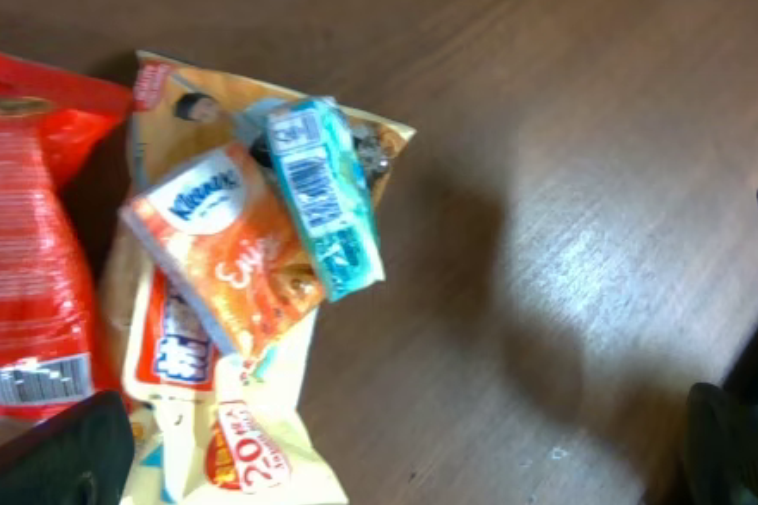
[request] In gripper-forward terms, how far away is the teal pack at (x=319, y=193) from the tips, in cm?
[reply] ~12 cm.
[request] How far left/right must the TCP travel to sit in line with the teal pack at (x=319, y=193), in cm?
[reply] 3 cm left.
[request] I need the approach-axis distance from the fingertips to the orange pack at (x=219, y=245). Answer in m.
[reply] ~0.11 m.
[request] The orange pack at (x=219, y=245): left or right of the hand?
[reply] Left.
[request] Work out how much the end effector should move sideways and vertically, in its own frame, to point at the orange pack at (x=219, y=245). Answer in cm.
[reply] 7 cm left, then 3 cm down.
